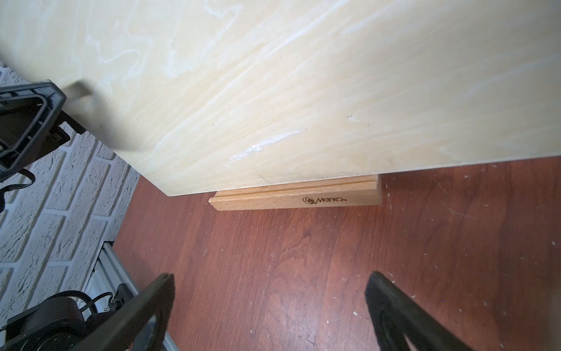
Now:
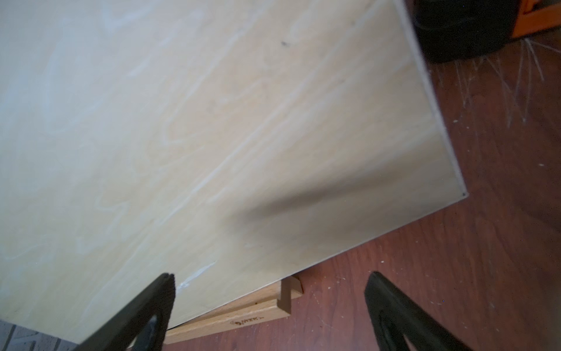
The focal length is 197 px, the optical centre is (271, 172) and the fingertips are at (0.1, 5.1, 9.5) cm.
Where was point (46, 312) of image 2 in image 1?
[125, 135]
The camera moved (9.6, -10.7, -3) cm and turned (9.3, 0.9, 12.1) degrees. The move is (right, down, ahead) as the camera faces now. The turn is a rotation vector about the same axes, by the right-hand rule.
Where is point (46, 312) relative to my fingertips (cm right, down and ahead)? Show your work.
In image 1: (125, 135)
Lens distortion: small, but non-square pixels can throw off triangulation
Estimated depth ~ 19.5 cm
Right of the camera ~ -22.3 cm
Down from the camera ~ 13.0 cm
From the fingertips = (right, down, depth) - fingertips = (-22.3, 13.0, 19.5) - (0.1, 5.1, 9.5) = (-22.4, 7.9, 10.0) cm
If I closed now, would that point be between the fingertips? no
